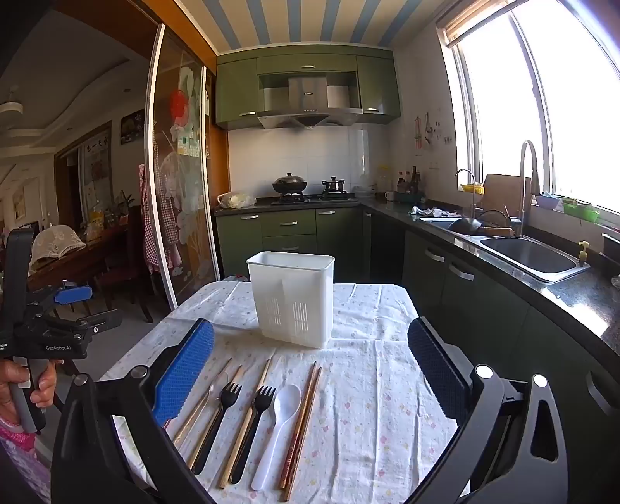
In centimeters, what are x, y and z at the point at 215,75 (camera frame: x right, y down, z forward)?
(-89.7, -174.3, 169.1)

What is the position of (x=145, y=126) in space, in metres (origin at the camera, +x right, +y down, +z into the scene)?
(-0.870, -0.692, 0.914)

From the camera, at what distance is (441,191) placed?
62.79 inches

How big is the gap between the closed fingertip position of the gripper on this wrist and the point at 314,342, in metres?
0.30

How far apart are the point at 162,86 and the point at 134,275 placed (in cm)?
141.5

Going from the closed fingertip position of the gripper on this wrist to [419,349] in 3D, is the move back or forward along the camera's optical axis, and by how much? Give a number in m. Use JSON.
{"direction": "back", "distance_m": 0.040}

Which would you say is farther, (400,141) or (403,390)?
(400,141)

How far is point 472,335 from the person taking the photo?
1.944ft

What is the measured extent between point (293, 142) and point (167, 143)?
1.42 m

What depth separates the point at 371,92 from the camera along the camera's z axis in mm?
1809

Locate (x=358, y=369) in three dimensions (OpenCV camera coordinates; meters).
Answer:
(0.081, 0.184, 0.351)

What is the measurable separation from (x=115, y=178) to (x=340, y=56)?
3036mm

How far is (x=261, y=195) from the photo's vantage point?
2.45 m

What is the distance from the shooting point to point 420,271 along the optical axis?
99.1 cm

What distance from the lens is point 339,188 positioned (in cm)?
218.6

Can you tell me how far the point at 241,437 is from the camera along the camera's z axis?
23.1cm

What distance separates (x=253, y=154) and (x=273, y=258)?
2.23 meters

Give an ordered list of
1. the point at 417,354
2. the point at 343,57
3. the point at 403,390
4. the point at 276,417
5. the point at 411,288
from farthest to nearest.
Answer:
1. the point at 343,57
2. the point at 411,288
3. the point at 403,390
4. the point at 276,417
5. the point at 417,354

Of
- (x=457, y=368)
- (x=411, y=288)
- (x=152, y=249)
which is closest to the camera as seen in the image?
(x=457, y=368)

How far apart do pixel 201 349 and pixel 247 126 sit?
2.54m

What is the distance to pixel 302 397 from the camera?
301mm

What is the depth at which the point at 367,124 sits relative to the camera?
2267 mm

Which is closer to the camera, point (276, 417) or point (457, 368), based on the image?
point (457, 368)

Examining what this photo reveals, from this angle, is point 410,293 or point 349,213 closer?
point 410,293

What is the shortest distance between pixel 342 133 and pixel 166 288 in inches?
86.63

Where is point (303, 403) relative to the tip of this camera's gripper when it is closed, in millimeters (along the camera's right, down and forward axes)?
(-7, 169, 161)

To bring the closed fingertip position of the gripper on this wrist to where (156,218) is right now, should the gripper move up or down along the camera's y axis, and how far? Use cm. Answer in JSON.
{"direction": "up", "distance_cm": 24.2}
